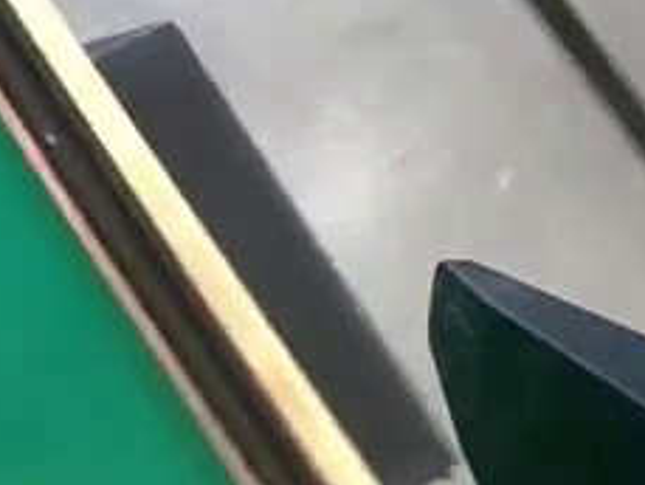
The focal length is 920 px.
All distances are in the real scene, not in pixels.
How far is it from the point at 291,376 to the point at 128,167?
0.360 feet

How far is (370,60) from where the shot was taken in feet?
4.833

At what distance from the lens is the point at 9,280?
14.12 inches

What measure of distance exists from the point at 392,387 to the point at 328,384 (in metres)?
0.059

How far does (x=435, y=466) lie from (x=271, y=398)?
434mm

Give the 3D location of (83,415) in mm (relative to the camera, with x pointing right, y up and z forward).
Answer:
(-95, -69, 360)

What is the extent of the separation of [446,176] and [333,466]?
1.123 meters

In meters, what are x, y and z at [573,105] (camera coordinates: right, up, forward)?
(0.399, 0.228, 1.606)

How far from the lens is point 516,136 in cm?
154.7

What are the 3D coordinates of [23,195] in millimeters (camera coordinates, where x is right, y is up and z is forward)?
(-124, 19, 368)

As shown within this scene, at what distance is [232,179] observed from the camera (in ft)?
2.459

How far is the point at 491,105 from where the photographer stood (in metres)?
1.542

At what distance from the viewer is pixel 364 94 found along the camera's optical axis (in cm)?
145.5

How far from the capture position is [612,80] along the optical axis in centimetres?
165.2

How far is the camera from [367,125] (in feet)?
4.730

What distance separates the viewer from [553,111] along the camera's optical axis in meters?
1.589

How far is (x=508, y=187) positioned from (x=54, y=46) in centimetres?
120.3

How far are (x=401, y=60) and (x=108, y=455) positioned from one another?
121.3 centimetres
